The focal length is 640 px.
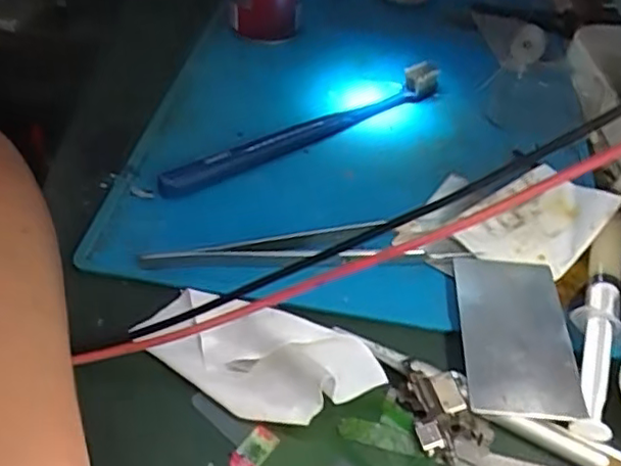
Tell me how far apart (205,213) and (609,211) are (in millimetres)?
190

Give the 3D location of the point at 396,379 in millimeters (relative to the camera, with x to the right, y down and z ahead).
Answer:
(35, 59, 255)

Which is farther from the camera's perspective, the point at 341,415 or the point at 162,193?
the point at 162,193

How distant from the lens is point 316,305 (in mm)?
276

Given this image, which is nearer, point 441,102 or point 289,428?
point 289,428

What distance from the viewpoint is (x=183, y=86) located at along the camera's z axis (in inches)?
12.86

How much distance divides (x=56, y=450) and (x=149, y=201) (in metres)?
0.159

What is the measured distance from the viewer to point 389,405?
9.72 inches

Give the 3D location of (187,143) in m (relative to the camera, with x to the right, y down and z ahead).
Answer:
(-0.062, -0.045, 0.321)

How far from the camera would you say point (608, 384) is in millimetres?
251

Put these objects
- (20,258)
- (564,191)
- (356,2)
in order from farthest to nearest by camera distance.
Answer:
(356,2), (564,191), (20,258)

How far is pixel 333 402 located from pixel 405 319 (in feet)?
0.173

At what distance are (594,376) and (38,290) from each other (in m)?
0.212

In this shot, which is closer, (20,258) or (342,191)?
(20,258)

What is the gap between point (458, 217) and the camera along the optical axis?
30.8 cm

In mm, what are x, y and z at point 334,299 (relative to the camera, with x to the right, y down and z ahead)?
(10, 29, 276)

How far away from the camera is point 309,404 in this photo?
0.234m

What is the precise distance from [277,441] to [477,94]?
0.822 feet

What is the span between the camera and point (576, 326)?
26.5cm

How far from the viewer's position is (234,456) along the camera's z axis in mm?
231

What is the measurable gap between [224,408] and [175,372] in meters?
0.027

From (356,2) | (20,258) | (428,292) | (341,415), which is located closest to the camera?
(20,258)

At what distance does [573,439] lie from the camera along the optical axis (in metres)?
0.237
